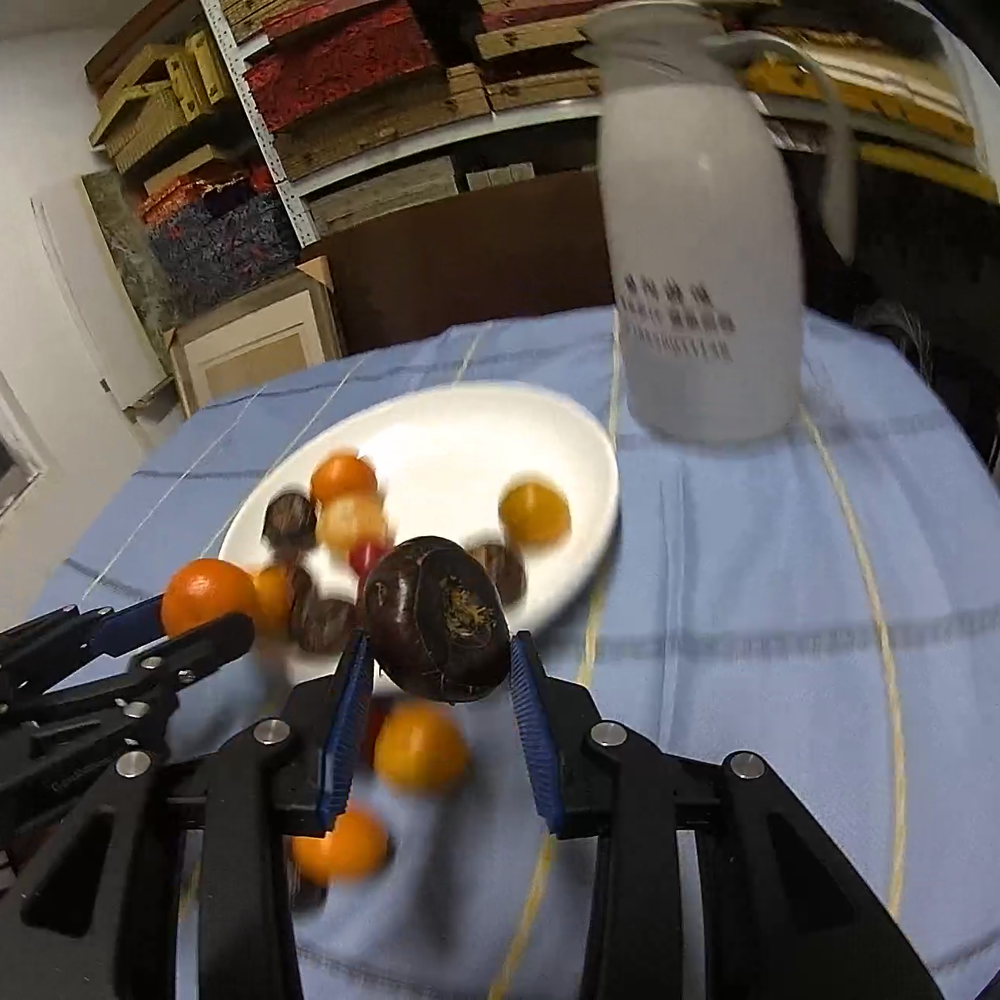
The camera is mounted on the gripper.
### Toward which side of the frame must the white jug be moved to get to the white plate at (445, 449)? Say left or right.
left

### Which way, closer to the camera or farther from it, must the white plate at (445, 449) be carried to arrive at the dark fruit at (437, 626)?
closer

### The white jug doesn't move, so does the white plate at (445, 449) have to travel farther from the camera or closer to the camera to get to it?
closer

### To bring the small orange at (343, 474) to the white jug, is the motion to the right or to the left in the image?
right

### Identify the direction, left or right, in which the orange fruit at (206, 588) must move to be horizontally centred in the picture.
right

